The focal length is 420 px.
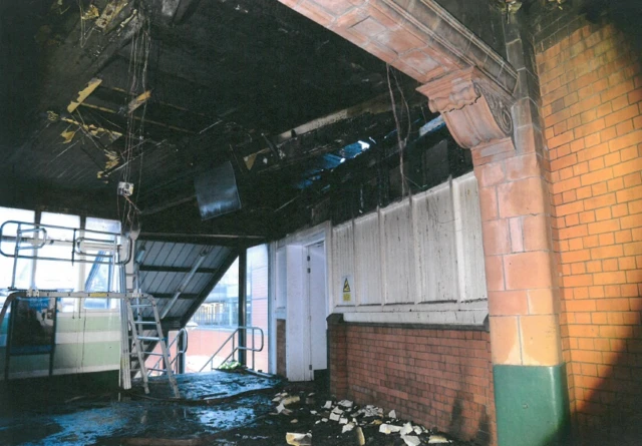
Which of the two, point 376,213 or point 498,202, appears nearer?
point 498,202

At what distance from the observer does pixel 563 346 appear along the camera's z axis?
10.5 ft

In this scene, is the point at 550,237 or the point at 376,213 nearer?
the point at 550,237

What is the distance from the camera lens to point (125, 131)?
5586 mm

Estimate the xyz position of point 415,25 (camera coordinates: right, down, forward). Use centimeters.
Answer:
(59, -123, 262)

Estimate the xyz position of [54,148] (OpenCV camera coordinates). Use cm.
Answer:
(-407, -113, 641)

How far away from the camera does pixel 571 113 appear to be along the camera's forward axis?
3.40m

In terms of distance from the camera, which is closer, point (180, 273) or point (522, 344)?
point (522, 344)

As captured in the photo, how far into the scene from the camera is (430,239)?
17.4 ft

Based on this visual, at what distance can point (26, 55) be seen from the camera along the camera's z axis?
3.67 meters

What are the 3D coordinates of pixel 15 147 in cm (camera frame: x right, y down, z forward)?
(-448, -110, 616)

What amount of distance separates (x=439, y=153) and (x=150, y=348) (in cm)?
1315

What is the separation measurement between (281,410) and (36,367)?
4.53 meters

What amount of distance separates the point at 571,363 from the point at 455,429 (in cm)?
190

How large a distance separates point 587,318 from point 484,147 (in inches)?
61.0

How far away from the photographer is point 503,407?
323cm

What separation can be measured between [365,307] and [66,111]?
4817 mm

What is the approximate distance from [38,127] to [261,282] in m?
6.17

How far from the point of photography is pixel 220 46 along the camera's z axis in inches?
158

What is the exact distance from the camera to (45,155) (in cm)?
669

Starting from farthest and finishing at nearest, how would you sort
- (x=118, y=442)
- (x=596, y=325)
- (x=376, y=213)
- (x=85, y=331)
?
(x=85, y=331)
(x=376, y=213)
(x=118, y=442)
(x=596, y=325)

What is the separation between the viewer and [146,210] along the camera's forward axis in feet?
28.5

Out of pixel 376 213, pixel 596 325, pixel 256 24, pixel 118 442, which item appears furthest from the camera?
pixel 376 213
